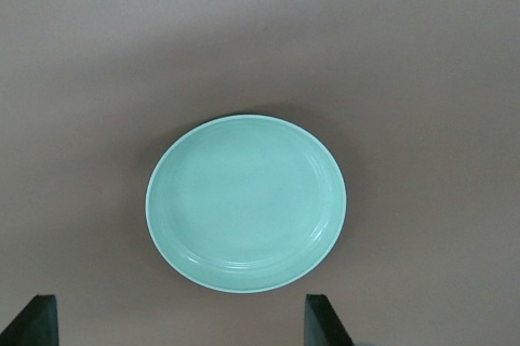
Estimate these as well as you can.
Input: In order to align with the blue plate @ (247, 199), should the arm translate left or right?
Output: Right for the blue plate.
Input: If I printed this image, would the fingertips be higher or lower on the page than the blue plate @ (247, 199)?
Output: In the image, the fingertips appear lower than the blue plate @ (247, 199).
